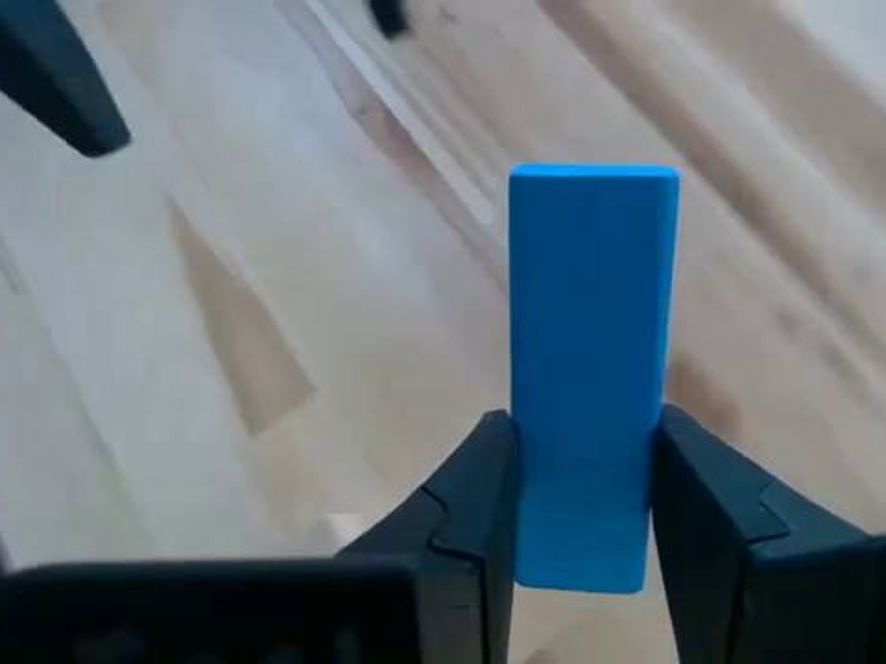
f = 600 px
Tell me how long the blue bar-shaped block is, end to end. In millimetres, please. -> 70mm.
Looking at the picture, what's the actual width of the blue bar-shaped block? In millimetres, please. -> 23mm.
